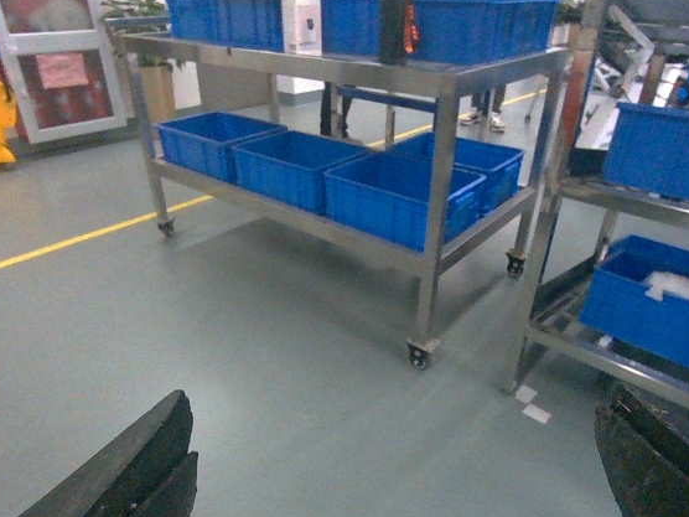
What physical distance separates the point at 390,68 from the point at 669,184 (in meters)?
0.707

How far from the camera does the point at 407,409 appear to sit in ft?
4.817

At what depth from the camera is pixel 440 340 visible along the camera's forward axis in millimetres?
1760

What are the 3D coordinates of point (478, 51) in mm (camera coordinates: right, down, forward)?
(378, -581, 1425)

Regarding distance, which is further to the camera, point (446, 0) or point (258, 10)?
point (258, 10)

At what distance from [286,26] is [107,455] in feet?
5.622

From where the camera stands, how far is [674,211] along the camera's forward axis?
1.036 meters

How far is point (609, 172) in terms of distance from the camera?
1160mm

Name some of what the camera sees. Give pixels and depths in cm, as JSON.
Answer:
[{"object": "shelf", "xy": [553, 222], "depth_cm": 122.7}]

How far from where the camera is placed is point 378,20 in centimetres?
149.5

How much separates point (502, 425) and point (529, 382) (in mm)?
227

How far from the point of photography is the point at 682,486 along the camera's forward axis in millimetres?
78

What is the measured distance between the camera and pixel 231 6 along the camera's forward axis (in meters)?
1.811

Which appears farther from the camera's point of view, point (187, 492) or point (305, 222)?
point (305, 222)

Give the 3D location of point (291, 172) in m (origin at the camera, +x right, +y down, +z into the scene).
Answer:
(-0.179, -0.291, 1.745)

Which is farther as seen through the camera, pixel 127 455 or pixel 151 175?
pixel 151 175

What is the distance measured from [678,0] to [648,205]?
39.4 centimetres

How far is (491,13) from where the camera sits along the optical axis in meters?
1.366
